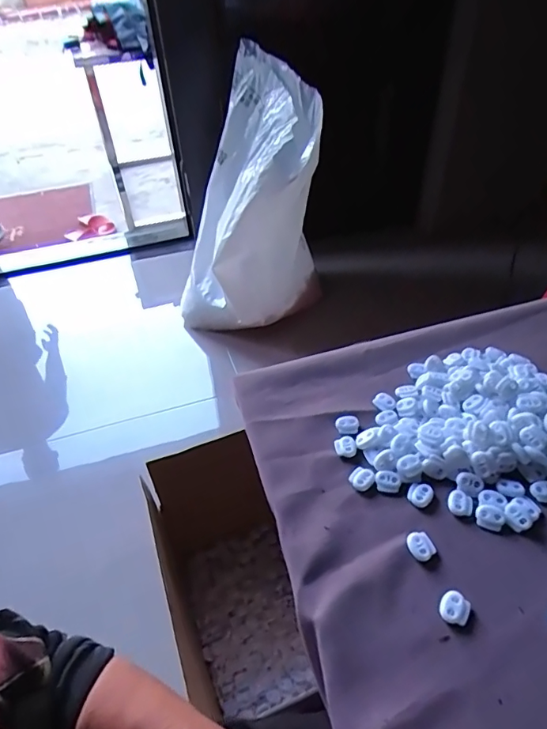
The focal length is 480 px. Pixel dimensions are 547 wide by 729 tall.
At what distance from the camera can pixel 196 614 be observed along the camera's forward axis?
0.82 meters

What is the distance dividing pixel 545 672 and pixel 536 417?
20.5 centimetres

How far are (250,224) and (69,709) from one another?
36.03 inches

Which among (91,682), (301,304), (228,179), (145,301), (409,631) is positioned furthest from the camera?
(145,301)

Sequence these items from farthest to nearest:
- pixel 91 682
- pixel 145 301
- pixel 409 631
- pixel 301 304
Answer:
1. pixel 145 301
2. pixel 301 304
3. pixel 409 631
4. pixel 91 682

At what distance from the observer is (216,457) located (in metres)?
0.76

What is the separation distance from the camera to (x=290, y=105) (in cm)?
97.9

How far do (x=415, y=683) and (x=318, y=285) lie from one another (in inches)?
48.35

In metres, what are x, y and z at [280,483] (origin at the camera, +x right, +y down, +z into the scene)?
(0.006, 0.106, 0.430)

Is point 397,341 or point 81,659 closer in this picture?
point 81,659

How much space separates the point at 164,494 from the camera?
0.78m

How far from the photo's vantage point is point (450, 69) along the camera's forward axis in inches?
51.51

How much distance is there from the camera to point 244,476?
2.602ft

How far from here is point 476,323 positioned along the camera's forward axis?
1.841 ft

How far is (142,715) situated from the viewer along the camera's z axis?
260mm

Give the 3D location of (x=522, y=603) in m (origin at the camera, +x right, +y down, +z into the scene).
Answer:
(0.179, 0.172, 0.347)

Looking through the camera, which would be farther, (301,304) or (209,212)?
(301,304)

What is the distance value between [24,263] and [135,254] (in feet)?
1.78

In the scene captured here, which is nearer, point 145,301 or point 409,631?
point 409,631

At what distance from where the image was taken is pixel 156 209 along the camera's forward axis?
8.280 feet

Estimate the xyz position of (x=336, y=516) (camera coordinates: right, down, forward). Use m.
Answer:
(0.053, 0.128, 0.406)

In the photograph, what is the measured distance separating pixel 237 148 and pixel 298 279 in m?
0.36

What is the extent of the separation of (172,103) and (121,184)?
110.1cm
